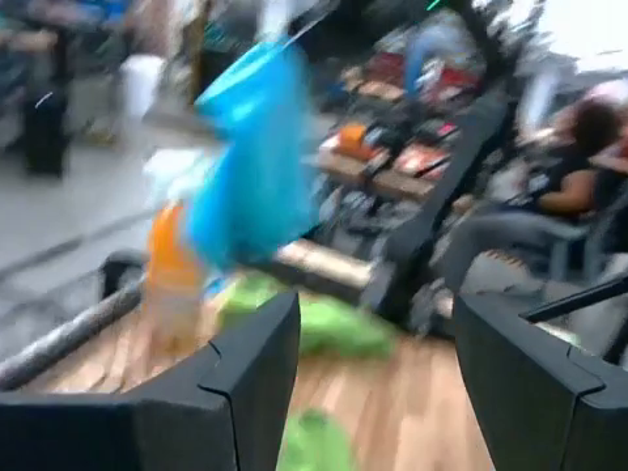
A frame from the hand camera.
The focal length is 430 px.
### Range to pixel (568, 414)?
0.06 meters

### Compare pixel (325, 267) with pixel (372, 168): which one is closer to the camera?
pixel (325, 267)

### So how far is pixel (372, 168) from pixel (568, 414)?
1.81 meters

### Depth difference? pixel (9, 134) vs. pixel (274, 342).
3.62 meters

